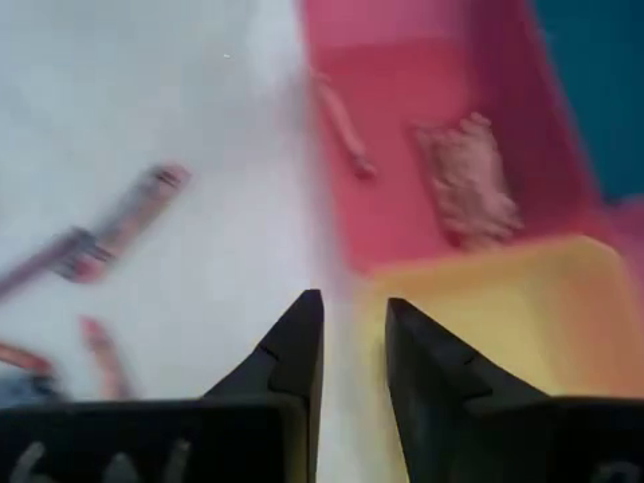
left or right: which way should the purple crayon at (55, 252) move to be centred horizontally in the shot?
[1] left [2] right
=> [2]
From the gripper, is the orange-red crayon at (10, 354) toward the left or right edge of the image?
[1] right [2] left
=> [2]
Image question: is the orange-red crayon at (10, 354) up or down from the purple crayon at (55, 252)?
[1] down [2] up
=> [1]
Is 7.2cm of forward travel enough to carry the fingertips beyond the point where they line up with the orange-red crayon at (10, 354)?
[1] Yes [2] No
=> [2]
